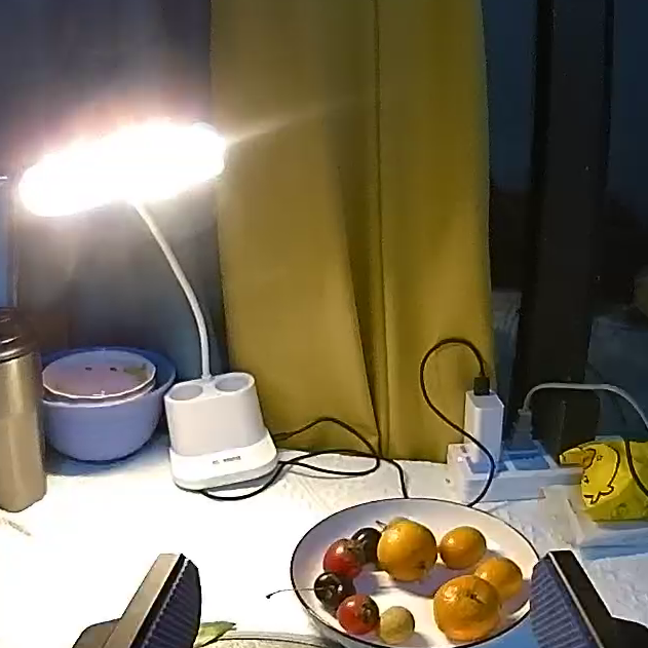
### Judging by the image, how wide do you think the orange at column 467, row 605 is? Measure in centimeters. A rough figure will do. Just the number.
4

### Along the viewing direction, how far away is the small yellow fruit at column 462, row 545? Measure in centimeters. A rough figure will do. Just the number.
46

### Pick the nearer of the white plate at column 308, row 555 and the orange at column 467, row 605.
orange

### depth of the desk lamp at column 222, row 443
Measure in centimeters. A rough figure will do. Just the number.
61

